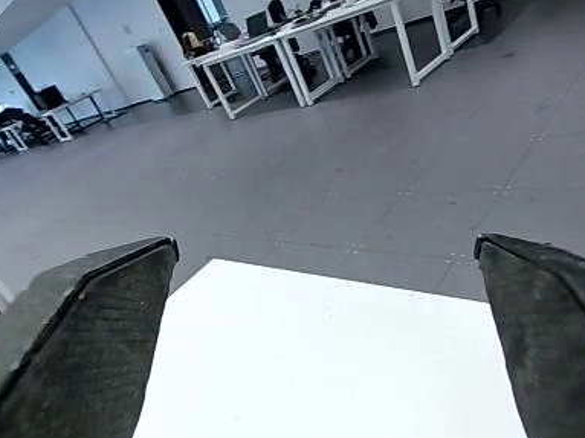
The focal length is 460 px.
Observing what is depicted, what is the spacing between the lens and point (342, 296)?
569mm

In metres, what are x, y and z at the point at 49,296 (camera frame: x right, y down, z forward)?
(-0.035, 0.011, 0.071)

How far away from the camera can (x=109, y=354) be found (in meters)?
0.075

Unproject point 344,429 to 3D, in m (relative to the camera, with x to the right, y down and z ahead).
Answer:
(0.047, 0.189, 0.413)

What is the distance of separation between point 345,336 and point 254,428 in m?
0.132

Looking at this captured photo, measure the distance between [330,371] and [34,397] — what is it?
446 millimetres

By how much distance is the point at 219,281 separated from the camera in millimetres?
740

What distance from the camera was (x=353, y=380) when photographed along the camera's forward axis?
1.491 feet

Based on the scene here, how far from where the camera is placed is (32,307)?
6.9 centimetres

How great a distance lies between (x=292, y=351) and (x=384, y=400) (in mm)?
138

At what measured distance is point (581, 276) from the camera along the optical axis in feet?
0.220

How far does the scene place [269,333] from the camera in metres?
0.576

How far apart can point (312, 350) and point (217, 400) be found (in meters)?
0.117

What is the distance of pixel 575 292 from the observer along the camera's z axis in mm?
65

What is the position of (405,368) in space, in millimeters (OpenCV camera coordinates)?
(109, 144, 438)

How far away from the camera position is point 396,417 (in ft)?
1.310

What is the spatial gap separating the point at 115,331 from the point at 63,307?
0.45 inches

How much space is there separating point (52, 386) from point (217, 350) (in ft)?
1.817
